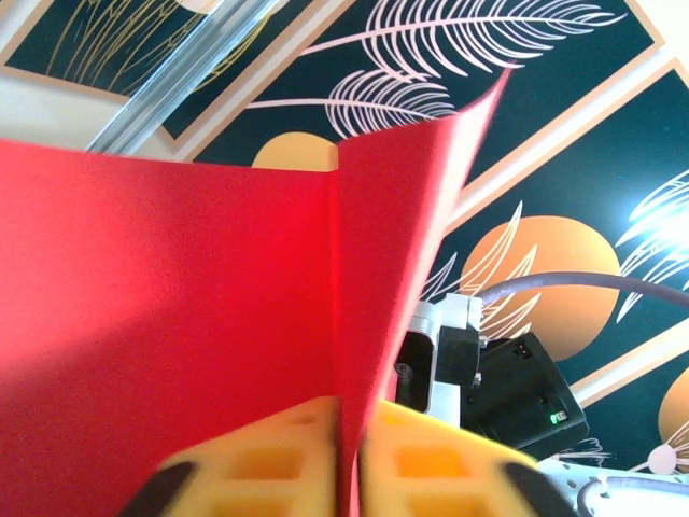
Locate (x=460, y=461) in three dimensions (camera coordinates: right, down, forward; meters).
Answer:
(0.018, 0.031, 0.066)

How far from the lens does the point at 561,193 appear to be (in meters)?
0.61

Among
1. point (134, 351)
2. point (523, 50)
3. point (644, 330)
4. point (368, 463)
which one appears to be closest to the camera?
point (368, 463)

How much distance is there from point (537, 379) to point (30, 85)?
0.60m

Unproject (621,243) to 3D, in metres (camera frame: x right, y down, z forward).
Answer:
(0.405, -0.025, 0.613)

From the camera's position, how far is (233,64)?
65.5cm

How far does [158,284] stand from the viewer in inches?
5.73

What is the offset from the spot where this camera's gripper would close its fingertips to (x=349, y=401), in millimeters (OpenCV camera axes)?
(0, -9, -18)

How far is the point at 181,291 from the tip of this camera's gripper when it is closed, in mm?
82

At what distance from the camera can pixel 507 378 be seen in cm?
24.0

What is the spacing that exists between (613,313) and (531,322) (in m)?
0.12

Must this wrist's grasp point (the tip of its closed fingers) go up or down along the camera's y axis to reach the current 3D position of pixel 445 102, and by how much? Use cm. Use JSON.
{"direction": "up", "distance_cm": 26.3}

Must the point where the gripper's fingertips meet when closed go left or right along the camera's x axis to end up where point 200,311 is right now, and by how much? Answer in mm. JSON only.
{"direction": "left", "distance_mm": 51}

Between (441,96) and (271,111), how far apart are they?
0.849 ft

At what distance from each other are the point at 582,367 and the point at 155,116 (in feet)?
2.56

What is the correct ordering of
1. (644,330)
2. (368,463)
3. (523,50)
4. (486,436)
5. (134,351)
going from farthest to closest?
(644,330) → (523,50) → (486,436) → (134,351) → (368,463)

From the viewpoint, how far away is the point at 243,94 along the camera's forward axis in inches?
26.10

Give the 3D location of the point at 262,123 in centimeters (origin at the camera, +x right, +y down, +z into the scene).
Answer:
(-12.6, -21.6, 66.9)

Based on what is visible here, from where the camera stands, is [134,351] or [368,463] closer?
[368,463]

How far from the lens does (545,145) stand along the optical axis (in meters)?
0.60

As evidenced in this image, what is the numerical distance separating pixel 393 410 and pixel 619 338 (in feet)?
2.27

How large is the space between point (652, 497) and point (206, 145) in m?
0.69

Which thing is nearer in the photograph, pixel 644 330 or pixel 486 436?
pixel 486 436

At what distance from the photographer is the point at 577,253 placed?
24.63 inches

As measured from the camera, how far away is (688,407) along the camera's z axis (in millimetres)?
641

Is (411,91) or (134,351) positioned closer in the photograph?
(134,351)

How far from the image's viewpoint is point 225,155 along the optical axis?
27.11 inches
